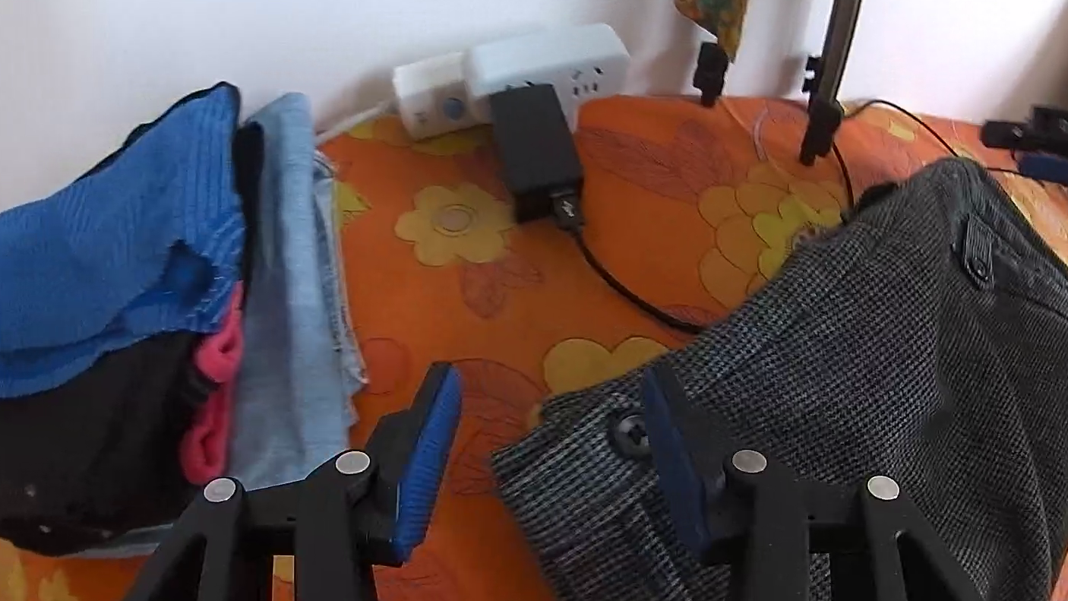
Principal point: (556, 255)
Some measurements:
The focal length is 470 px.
pos of the power strip relative to cam, x right, y down, z forward, in centimetres
=> (-6.6, -9.4, 27.0)
Tell me the x, y and z of the black adapter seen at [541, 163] as seen from the camera, in centimetres, with x right, y down, z forward.
=> (-0.5, -4.1, 22.1)
